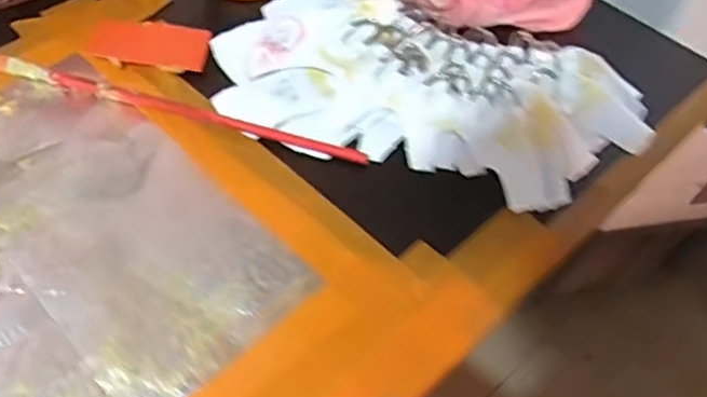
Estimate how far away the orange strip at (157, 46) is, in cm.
45.1
